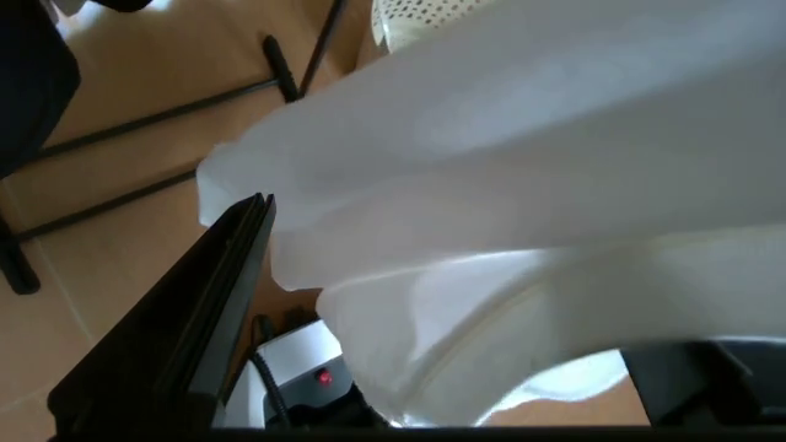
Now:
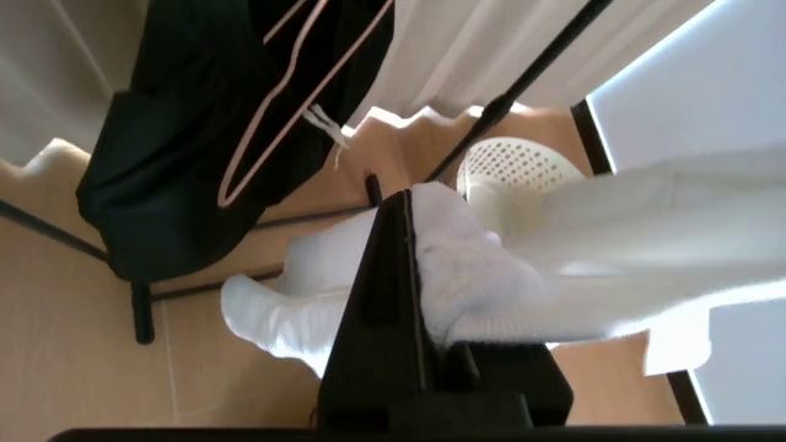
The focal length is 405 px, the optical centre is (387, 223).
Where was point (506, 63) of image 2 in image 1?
out of view
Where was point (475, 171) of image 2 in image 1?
[394, 14]
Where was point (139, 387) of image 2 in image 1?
[40, 341]
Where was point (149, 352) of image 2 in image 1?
[40, 299]
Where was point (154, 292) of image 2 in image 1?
[17, 231]
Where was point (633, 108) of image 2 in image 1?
out of view
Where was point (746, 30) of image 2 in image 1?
out of view
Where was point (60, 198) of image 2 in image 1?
out of view
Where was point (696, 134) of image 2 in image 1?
out of view
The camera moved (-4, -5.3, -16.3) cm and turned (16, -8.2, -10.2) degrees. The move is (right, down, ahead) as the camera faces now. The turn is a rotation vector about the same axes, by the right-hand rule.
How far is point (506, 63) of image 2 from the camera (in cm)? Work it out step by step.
Match in image 1: out of view, so can't triangulate
Depth by eye ≈ 131.3 cm
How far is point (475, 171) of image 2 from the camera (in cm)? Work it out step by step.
Match in image 1: (394, 14)
Lens distortion: small
With the camera's turn undone = (394, 14) rotated by (-16, 8.2, 10.2) degrees = (474, 148)
Shift in y = 148 − 171 = -23 px
Pixels from centre = 148 − 223 = -75 px
Depth = (focal length × move down − pixels from centre × move ahead) ÷ shift = (405 × (-5.3) − (-75) × (-16.3)) ÷ (-23) = (-2146.5 − 1222.5) ÷ (-23) = -3369 ÷ (-23) = 146.5 cm
